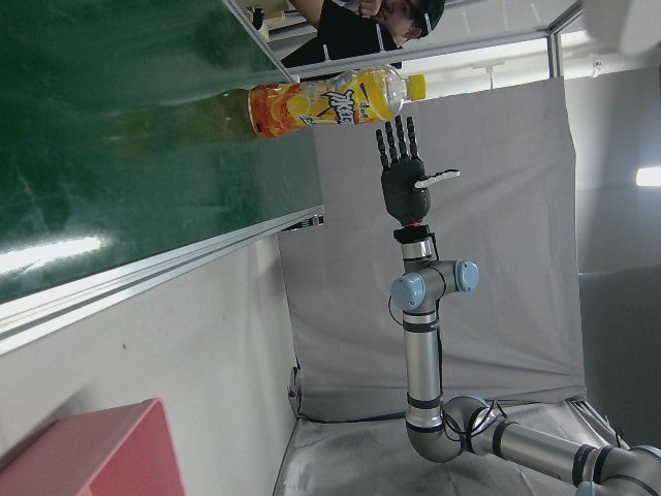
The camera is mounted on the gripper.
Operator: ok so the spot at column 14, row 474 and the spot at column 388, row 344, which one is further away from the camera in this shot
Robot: the spot at column 388, row 344
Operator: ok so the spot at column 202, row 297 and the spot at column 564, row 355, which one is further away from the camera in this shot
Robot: the spot at column 564, row 355
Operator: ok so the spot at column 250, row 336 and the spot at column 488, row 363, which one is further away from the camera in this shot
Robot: the spot at column 488, row 363
